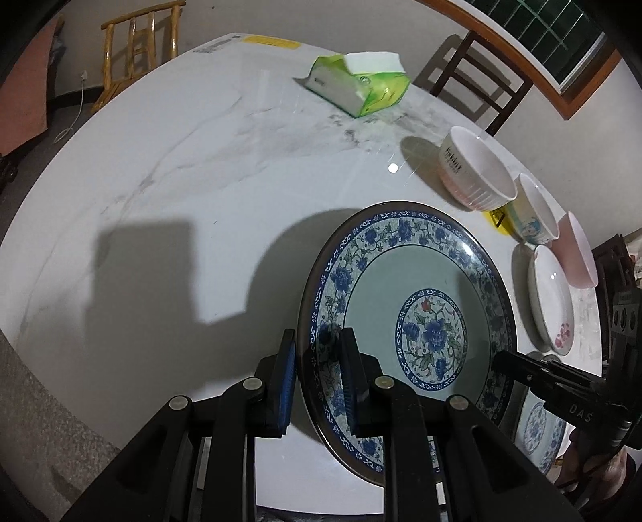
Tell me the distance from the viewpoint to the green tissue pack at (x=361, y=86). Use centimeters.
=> About 23.7 centimeters
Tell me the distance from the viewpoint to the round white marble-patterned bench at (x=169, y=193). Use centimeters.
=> About 17.4 centimeters
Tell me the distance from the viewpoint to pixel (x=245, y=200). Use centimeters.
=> About 18.9 centimeters
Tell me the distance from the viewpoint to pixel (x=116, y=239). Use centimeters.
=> About 14.8 centimeters
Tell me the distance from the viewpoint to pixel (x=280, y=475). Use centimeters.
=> About 12.1 centimeters
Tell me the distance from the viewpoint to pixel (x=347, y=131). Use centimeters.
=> About 25.9 centimeters
